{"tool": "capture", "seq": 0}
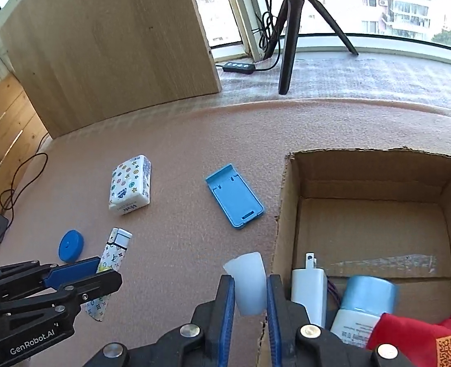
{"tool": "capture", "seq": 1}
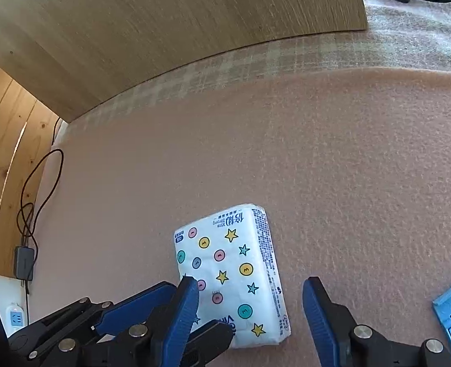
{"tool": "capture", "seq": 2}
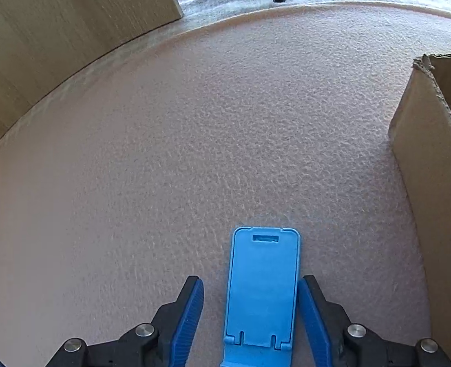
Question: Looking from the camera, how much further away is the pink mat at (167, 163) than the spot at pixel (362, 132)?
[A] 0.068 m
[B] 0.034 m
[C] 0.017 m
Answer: B

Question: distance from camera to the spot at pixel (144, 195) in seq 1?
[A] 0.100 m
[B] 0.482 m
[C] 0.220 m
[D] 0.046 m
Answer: C

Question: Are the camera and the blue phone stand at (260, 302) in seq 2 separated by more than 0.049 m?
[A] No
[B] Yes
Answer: B

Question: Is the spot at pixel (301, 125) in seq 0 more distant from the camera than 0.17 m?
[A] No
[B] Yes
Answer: B

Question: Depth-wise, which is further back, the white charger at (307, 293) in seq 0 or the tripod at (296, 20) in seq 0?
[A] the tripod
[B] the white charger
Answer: A

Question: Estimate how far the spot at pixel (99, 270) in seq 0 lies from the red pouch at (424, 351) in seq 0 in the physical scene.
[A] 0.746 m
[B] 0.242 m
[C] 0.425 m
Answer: B

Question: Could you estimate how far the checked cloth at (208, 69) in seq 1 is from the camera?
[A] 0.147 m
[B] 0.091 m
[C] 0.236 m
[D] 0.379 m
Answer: C

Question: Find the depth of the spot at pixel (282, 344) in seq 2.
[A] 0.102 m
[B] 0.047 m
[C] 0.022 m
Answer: A

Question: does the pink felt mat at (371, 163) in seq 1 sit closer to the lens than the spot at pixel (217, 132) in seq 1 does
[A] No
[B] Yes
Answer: B

